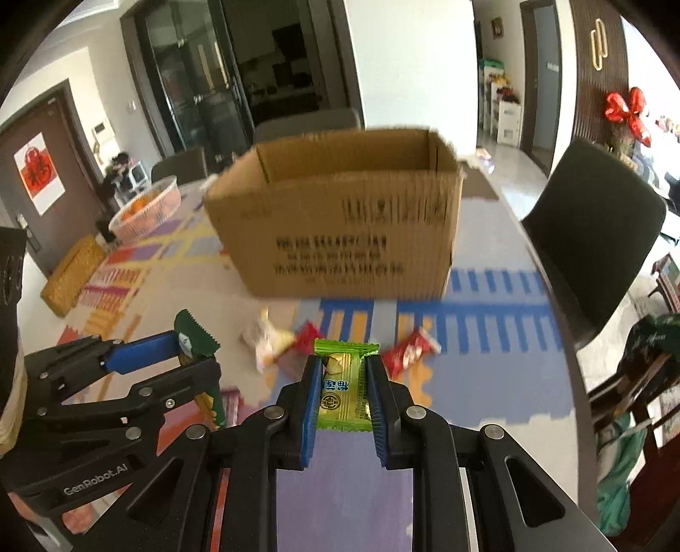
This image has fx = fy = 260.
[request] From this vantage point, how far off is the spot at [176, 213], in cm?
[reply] roughly 59.7 cm
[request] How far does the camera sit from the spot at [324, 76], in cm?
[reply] roughly 115.6 cm
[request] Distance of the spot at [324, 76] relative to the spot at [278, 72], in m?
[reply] roughly 2.403 m
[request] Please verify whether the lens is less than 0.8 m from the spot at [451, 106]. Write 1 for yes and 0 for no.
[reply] 0
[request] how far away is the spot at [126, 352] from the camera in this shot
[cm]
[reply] roughly 11.7 cm
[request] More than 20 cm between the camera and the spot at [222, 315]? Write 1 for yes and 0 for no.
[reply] 1
